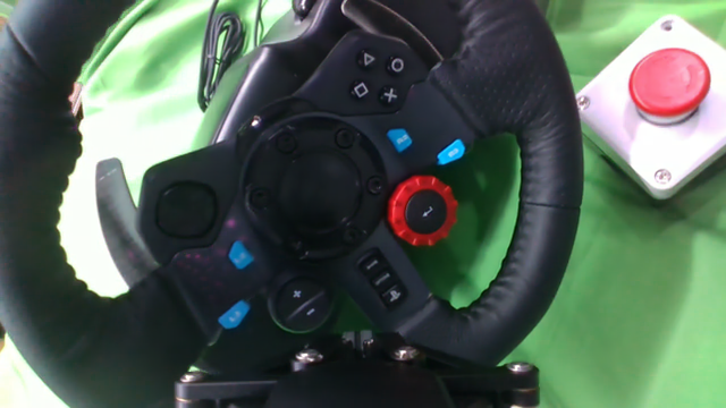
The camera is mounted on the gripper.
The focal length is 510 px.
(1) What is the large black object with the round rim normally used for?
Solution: Steering in racing video games
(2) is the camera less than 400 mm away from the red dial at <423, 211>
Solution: yes
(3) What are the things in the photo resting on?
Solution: They are resting on a bright green cloth.
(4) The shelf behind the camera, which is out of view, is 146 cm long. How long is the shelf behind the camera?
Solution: 146 cm
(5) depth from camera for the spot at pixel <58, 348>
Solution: 206 mm
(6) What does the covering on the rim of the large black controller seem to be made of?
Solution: Black leather or imitation leather
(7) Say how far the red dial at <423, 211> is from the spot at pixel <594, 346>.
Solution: 160 mm
